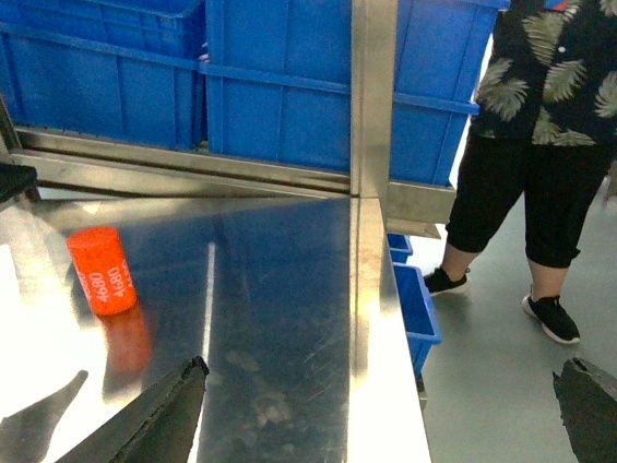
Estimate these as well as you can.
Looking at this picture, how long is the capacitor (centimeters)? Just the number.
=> 9.5
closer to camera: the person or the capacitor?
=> capacitor
